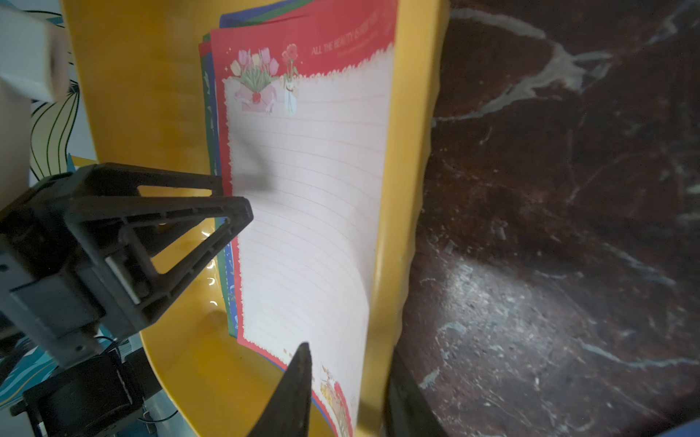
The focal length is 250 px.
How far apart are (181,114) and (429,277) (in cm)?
23.3

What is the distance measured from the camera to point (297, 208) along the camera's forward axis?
0.535 feet

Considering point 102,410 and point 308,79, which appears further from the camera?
point 102,410

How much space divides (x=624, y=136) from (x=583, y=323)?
0.07 m

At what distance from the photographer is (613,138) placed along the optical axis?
8.6 centimetres

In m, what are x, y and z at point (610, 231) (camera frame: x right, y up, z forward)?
(0.100, -0.006, 0.092)

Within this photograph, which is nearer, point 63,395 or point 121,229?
point 121,229

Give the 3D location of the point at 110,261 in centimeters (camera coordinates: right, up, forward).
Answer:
(-10.8, -2.0, 11.4)

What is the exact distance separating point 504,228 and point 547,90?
53mm

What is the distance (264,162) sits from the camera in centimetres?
17.4

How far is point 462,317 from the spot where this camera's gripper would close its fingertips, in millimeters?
72

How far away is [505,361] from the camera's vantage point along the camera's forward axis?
12.3 centimetres

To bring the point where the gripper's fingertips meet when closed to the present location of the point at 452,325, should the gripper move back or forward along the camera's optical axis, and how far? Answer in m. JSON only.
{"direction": "forward", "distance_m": 0.039}

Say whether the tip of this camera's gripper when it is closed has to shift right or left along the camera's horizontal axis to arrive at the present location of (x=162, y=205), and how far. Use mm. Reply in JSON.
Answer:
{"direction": "left", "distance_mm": 97}

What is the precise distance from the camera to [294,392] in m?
0.07

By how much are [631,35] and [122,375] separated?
49.4 cm

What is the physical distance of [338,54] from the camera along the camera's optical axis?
0.404 ft

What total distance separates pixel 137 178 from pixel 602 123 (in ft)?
0.79

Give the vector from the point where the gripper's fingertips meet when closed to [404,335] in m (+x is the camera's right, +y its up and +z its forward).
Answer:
(0.037, -0.020, 0.058)

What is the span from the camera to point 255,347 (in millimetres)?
240

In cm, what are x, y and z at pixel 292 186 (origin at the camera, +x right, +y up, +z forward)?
(-3.3, 1.7, 16.2)

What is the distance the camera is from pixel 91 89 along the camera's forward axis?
0.18 m

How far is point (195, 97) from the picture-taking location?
0.689ft

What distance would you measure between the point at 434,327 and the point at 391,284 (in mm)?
94

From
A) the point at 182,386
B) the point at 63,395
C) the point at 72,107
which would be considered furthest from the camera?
the point at 72,107

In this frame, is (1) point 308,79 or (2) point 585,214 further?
(1) point 308,79

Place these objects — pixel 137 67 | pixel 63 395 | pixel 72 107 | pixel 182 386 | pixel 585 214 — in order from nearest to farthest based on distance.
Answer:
1. pixel 585 214
2. pixel 137 67
3. pixel 182 386
4. pixel 63 395
5. pixel 72 107
